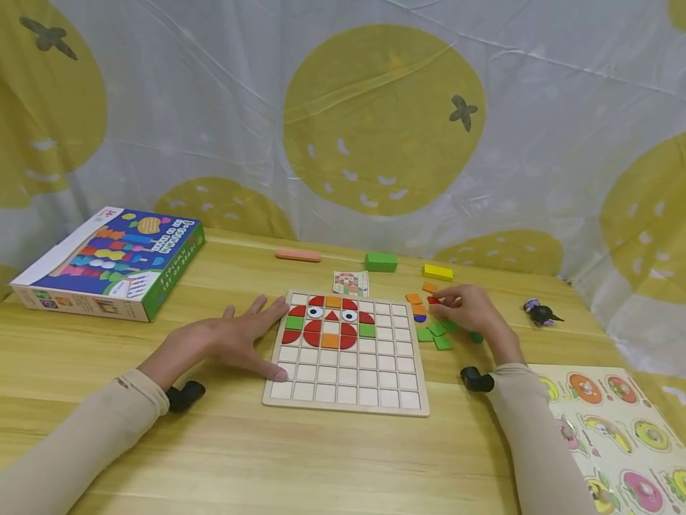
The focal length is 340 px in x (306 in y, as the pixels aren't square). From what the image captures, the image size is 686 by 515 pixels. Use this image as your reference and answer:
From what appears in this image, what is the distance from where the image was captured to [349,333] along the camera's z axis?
536mm

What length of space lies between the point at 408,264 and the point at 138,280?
0.491 metres

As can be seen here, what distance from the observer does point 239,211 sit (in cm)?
67.7

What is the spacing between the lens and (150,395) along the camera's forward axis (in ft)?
1.107

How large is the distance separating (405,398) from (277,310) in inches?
9.60

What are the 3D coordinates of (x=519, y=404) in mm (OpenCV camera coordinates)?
(215, 198, 403)

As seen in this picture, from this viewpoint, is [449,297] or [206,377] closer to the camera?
[206,377]

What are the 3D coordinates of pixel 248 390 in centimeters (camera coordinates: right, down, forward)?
(-12.4, 19.2, 44.4)

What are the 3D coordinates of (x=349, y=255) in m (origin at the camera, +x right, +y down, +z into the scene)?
(0.014, -0.005, 0.705)

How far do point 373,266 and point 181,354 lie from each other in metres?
0.390

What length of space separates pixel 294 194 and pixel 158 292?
11.65 inches

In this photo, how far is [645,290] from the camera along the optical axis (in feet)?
1.911

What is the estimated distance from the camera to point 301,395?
450 millimetres

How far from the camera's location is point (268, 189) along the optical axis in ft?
2.098

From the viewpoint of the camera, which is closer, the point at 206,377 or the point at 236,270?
the point at 206,377

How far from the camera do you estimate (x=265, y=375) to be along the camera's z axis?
0.451 metres

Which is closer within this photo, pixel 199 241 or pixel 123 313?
pixel 123 313

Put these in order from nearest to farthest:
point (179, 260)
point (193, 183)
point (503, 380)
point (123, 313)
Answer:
point (503, 380) → point (123, 313) → point (179, 260) → point (193, 183)

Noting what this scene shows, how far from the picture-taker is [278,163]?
0.597m

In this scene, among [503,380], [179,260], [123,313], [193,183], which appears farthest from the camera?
[193,183]

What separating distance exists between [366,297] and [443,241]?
0.224 meters

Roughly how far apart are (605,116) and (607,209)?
8.07 inches

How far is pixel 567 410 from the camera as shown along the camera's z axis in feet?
1.585
